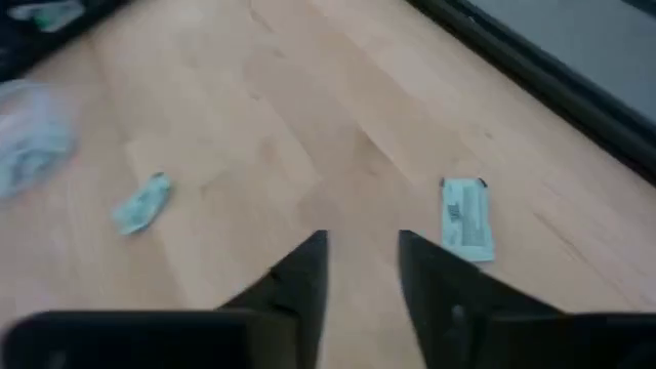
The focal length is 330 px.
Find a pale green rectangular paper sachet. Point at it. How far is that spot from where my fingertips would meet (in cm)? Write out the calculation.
Where the fingertips would meet: pixel (361, 243), depth ~ 10.9 cm
Pale green rectangular paper sachet: pixel (467, 241), depth ~ 21.7 cm
Ahead = object depth - fingertip depth = 21.7 - 10.9 = 10.8 cm
Right of the fingertips ~ 8.0 cm
Down from the fingertips ~ 1.7 cm
Distance = sqrt(ahead**2 + right**2 + down**2) = sqrt(10.8**2 + 8.0**2 + 1.7**2) = 13.5 cm
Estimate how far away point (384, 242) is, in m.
0.23
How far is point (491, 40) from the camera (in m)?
0.26
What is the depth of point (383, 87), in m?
0.28
